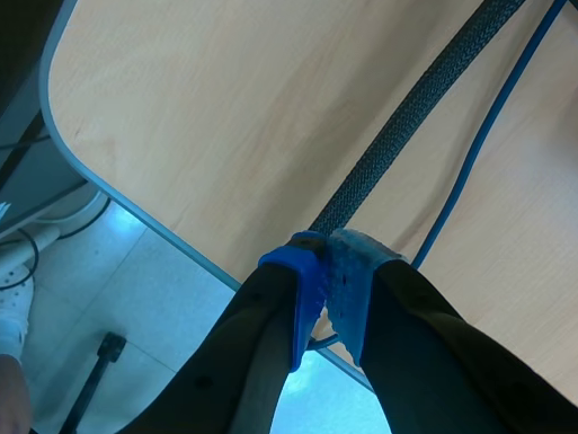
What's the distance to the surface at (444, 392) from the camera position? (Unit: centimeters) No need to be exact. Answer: 7 cm.
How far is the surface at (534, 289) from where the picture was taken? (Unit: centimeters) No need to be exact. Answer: 28 cm.
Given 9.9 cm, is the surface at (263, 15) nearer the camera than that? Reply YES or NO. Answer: NO.
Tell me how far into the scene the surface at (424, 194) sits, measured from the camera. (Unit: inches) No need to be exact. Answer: 10 in.
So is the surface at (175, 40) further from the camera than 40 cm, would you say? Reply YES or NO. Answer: NO.
